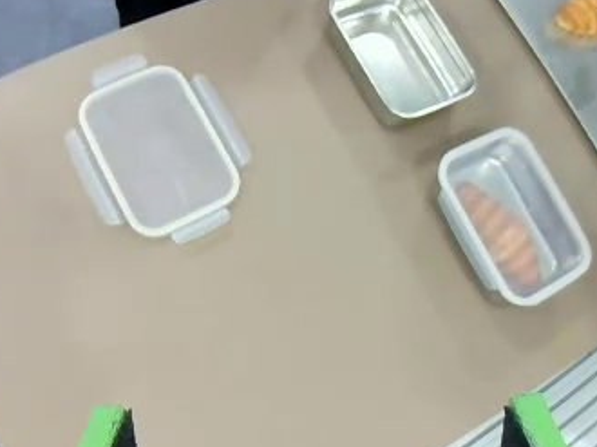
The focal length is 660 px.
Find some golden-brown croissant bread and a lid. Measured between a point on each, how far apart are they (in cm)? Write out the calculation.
Golden-brown croissant bread: pixel (592, 13), depth ≈ 85.2 cm
Lid: pixel (165, 163), depth ≈ 69.7 cm
Difference across the image ≈ 60.9 cm
Depth difference = 85.2 − 69.7 = 15.5 cm
Straight-line distance = √(difference across the image² + depth difference²) = √(60.9² + 15.5²) = 62.8 cm
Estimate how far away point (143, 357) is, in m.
0.64
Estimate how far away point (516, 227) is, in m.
0.74
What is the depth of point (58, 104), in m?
0.69
